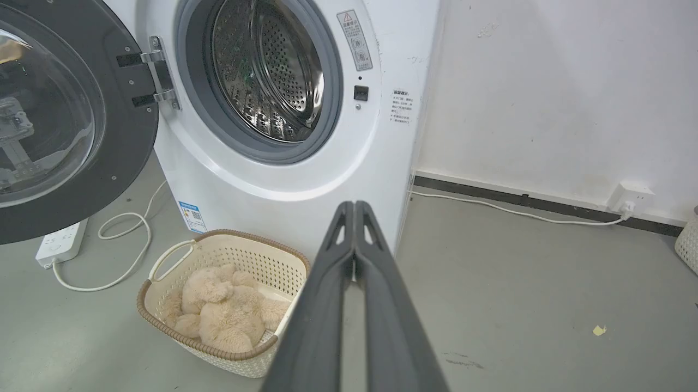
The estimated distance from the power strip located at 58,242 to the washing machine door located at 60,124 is 56.5 cm.
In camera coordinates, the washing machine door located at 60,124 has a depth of 41.3 cm.
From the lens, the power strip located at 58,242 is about 74.1 cm away.
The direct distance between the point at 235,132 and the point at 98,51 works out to 25.1 cm.
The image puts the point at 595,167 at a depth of 81.9 cm.
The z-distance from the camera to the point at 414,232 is 85.5 cm.
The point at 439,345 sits 56.6 cm from the camera.
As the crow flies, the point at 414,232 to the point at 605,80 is 67.4 cm.
